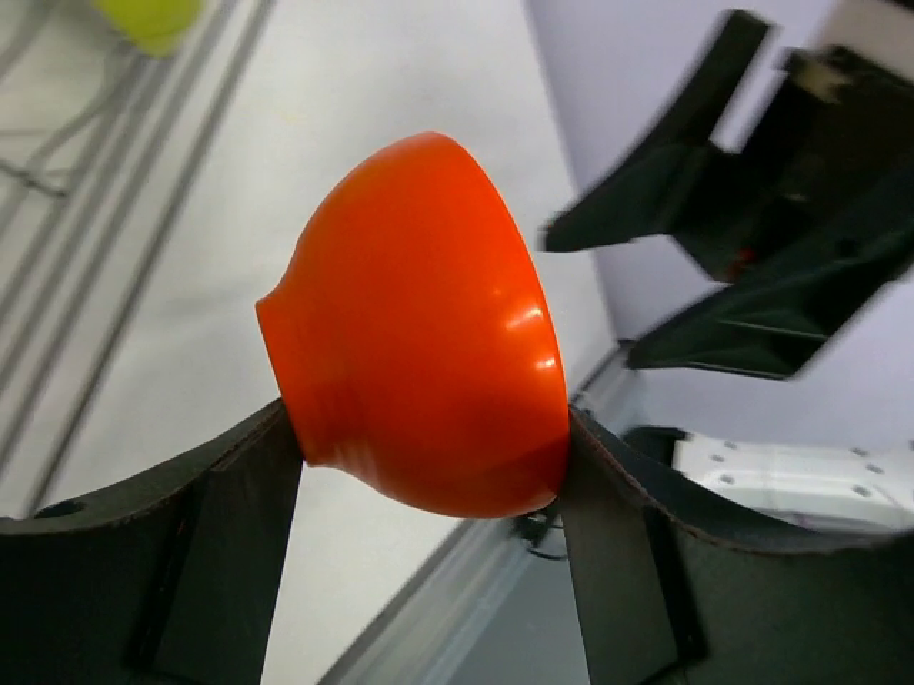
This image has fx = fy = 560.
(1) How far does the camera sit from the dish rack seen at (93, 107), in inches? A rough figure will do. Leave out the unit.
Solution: 12
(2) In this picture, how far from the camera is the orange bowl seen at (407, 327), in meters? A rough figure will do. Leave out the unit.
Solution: 0.12
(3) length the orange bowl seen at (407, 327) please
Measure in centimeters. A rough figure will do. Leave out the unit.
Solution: 9
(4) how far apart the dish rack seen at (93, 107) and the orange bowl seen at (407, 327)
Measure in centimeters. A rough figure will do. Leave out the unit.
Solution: 30
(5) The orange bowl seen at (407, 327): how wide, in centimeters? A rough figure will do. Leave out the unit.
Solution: 6
